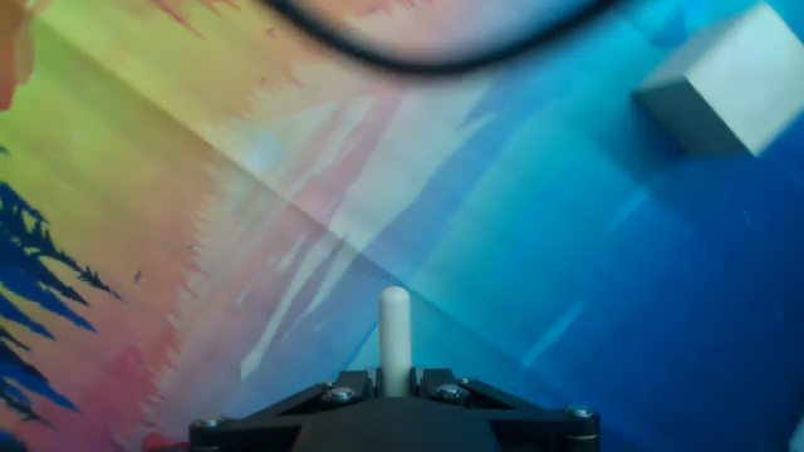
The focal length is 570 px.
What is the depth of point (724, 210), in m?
0.364
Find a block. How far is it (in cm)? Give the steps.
Position in the image: (721, 94)
Edge pixels: (690, 40), (781, 132)
Span in pixels = √((781 − 690)² + (132 − 40)²) = 129 px
Actual span ≈ 7.4 cm
Depth = focal length × actual span ÷ span in pixels = 570 × 7.4 ÷ 129 = 32.7 cm
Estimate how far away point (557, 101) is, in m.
0.350
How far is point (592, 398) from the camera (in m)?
0.364
